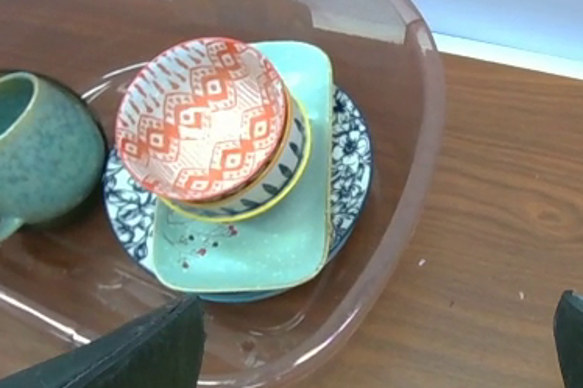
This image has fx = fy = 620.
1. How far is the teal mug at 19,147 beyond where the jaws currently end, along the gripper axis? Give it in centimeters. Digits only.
24.2
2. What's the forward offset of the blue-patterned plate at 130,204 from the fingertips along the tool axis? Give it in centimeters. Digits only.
24.8
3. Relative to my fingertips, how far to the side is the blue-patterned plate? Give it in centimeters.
left: 20.2
